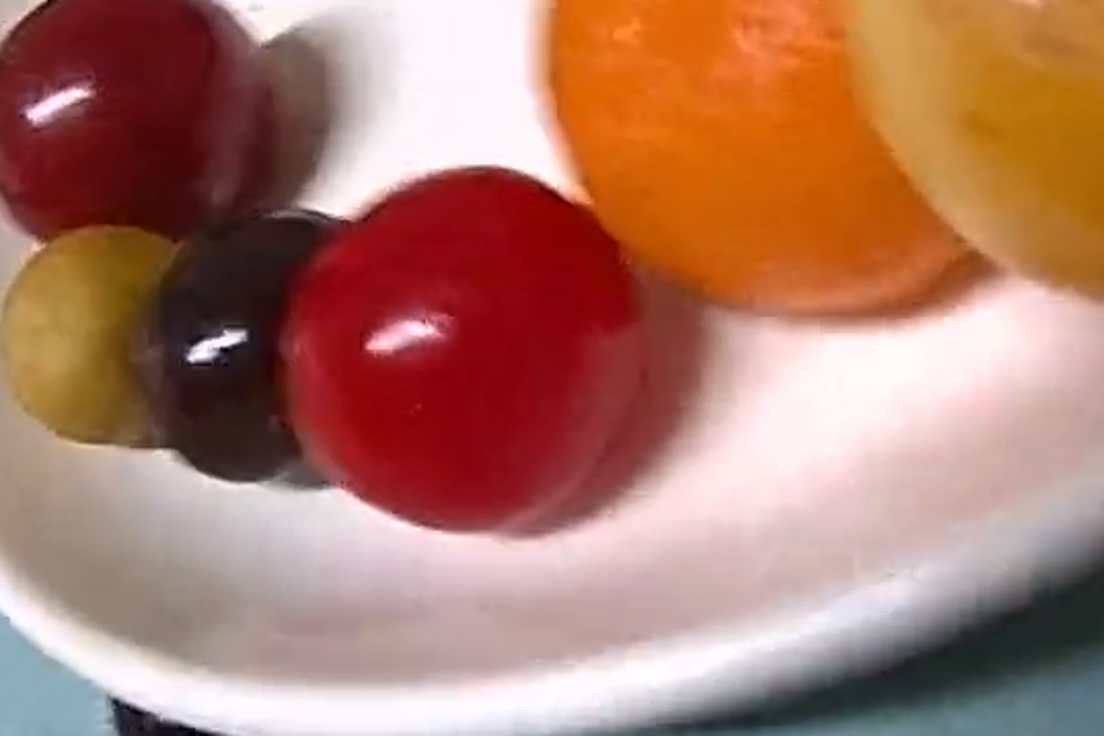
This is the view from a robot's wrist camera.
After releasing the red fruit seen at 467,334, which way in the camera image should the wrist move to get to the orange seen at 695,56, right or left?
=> Right.
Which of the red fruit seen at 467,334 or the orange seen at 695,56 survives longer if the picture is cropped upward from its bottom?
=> The orange.
